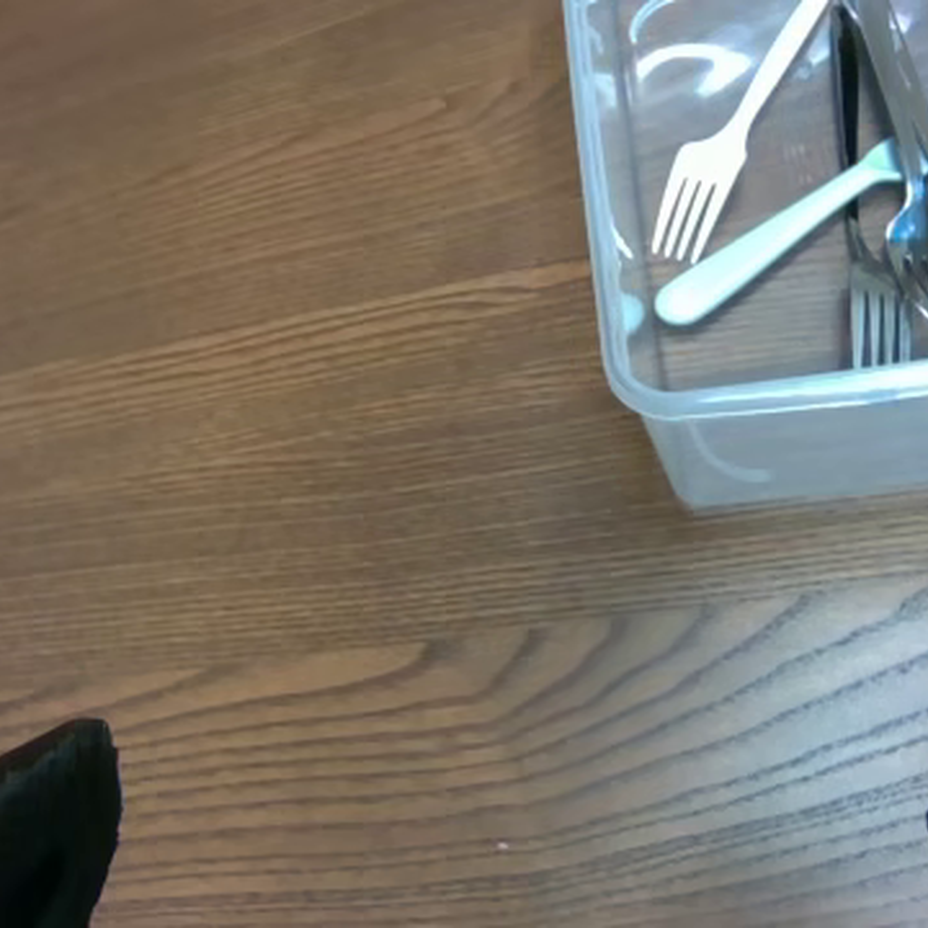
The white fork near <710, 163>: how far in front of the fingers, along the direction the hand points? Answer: Roughly 11.5 inches.
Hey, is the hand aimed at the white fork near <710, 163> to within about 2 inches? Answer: No
